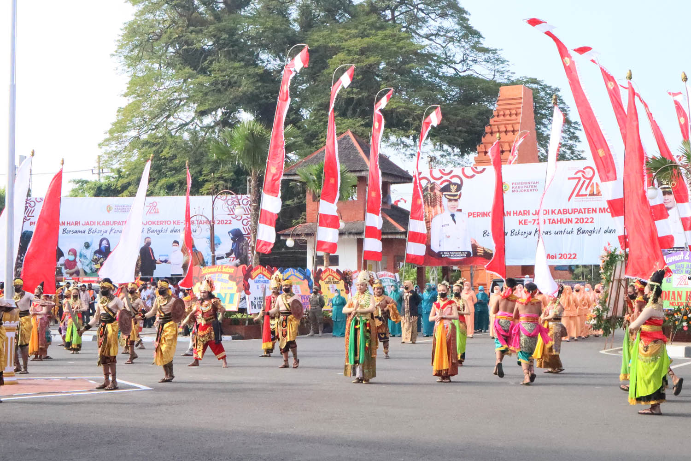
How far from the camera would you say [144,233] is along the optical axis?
140 ft

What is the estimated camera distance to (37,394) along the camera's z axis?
1195 cm

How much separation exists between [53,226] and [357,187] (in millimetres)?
24790

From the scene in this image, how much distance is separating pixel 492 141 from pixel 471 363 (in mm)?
25713

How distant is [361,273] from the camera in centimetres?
1480

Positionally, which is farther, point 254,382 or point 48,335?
point 48,335

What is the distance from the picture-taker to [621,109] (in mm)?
17125

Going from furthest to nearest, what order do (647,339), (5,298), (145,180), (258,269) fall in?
(258,269), (145,180), (5,298), (647,339)

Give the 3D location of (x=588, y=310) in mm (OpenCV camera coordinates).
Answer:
(7532, 2482, 26562)

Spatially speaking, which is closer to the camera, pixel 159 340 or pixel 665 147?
pixel 159 340

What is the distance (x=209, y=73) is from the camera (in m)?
48.1

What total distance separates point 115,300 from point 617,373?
29.1 feet

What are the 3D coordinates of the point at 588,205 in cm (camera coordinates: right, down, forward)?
(945, -96, 3325)

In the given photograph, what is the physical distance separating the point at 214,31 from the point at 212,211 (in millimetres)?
13849

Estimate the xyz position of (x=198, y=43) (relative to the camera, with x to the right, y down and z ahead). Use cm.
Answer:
(-825, -1053, 4809)

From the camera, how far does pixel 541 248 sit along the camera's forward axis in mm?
16797

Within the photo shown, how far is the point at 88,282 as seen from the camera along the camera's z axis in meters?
40.1

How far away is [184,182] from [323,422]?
40.8m

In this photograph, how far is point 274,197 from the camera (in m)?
20.6

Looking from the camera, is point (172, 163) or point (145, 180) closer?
point (145, 180)

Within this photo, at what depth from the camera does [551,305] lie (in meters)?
16.1

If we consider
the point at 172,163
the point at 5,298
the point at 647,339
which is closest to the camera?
the point at 647,339

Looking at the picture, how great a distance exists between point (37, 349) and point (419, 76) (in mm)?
32138
